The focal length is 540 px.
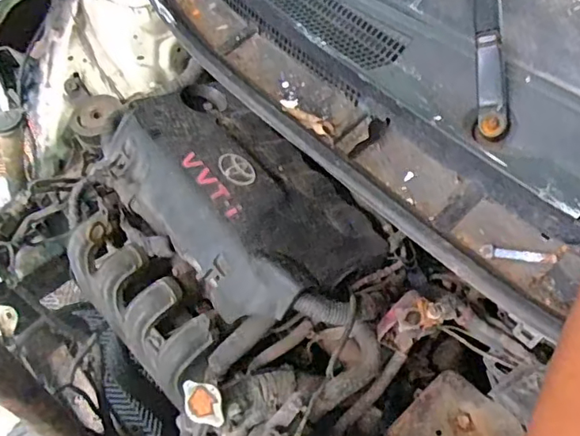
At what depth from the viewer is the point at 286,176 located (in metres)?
0.810

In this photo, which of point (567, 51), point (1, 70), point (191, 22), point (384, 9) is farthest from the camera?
point (1, 70)

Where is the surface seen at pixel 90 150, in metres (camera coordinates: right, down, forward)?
(-0.359, -0.122, 0.974)

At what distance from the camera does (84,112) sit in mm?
956

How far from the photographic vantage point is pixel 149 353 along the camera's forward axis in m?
0.769

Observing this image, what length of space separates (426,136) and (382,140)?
0.050 m

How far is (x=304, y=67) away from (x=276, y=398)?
1.389ft

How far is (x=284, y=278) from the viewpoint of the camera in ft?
2.227

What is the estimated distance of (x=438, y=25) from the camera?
64.1 cm

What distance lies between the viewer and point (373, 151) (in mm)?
626

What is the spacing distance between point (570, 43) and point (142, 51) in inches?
27.96

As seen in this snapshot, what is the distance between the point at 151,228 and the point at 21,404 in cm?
38.3

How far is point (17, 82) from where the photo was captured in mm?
1063

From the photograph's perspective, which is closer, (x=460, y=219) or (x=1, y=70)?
(x=460, y=219)

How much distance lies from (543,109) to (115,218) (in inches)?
24.07

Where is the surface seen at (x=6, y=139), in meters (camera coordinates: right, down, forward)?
(-0.479, -0.133, 0.915)

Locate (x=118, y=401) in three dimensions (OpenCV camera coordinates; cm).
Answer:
(-40.4, 43.1, 127.4)

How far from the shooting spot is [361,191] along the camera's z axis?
583 millimetres

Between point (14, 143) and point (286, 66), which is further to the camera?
point (14, 143)

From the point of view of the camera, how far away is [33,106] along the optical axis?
105.3cm

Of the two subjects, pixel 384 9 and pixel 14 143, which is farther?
pixel 14 143

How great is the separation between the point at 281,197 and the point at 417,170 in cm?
21.0

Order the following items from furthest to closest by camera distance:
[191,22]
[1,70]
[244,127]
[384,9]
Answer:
[1,70] → [244,127] → [191,22] → [384,9]
